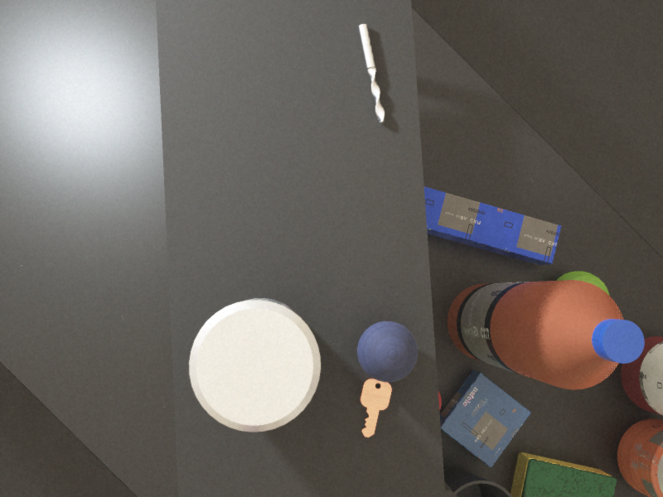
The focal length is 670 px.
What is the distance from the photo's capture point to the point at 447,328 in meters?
0.77

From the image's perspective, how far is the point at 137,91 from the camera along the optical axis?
2.490 feet

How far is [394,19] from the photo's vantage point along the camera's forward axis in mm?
479

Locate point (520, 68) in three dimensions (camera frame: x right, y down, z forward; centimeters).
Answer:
(43.5, -41.4, 154.7)

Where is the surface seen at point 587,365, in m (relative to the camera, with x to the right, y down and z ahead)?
(0.190, 0.087, 0.499)

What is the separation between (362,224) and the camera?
1.535 feet

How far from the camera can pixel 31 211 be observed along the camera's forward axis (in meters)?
0.74

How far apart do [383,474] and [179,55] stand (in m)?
0.32

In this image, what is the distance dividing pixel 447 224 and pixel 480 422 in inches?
8.61

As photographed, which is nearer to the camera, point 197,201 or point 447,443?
point 197,201

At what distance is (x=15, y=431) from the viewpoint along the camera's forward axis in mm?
1406

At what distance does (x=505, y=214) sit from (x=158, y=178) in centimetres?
38.9

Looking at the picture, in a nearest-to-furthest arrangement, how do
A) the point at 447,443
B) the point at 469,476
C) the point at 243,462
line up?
the point at 243,462 < the point at 469,476 < the point at 447,443

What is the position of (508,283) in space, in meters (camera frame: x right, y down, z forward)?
(0.174, 0.035, 0.664)

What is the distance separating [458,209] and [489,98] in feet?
0.49

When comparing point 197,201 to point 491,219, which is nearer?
point 197,201

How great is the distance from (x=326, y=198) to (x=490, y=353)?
265 mm

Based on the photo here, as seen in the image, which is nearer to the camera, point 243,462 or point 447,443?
point 243,462

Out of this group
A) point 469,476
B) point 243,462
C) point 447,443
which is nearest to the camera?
point 243,462

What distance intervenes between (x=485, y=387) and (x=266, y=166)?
0.41 m

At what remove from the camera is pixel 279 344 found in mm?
337

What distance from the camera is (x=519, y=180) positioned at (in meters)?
0.79

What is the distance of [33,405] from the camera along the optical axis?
4.633 feet
